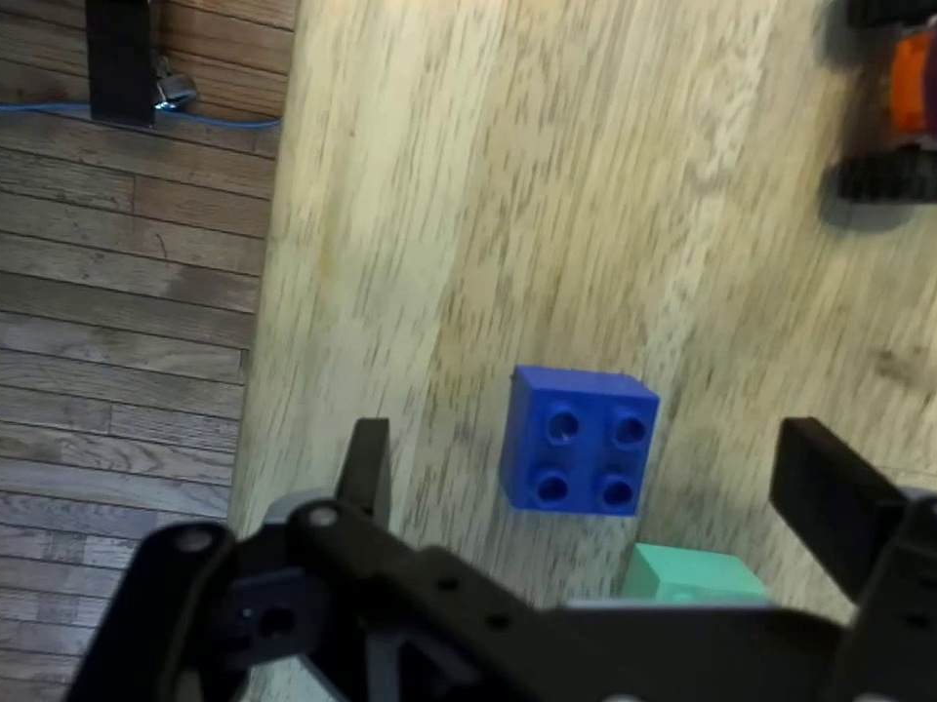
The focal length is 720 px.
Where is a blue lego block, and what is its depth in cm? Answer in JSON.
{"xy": [583, 412], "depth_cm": 17.0}
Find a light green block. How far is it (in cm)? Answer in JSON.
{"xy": [677, 576], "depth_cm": 18.6}
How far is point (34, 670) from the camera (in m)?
1.25
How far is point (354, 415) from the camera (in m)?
0.19
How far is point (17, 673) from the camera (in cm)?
124.6
